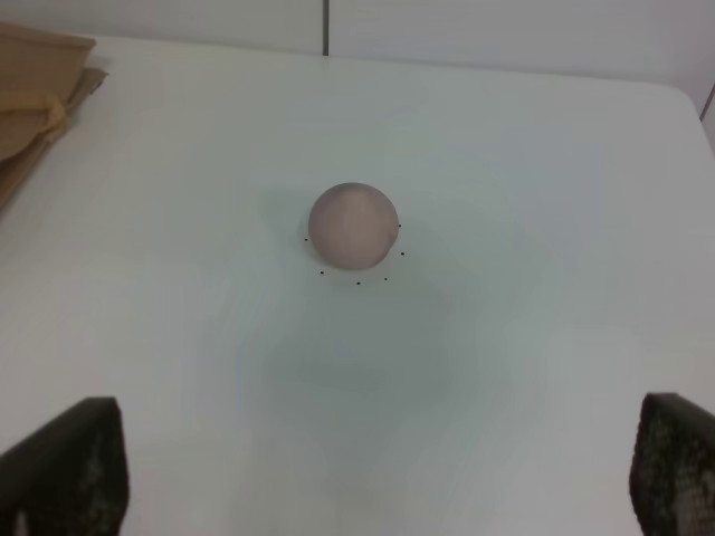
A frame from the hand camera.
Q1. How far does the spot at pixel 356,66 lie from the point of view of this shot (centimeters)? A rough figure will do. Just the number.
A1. 70

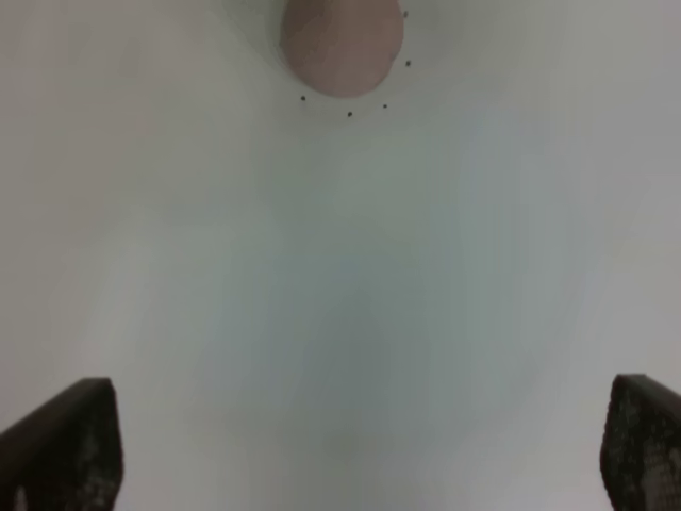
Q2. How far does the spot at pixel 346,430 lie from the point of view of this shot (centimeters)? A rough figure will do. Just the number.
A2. 35

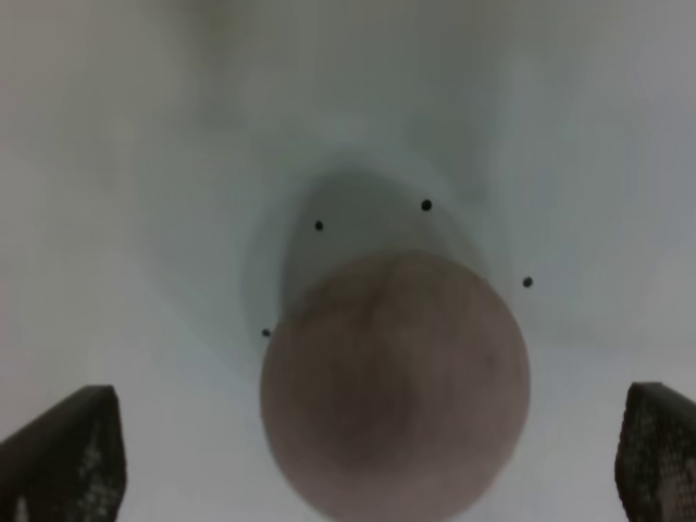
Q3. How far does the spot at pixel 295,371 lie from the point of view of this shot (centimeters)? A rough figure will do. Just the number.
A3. 17

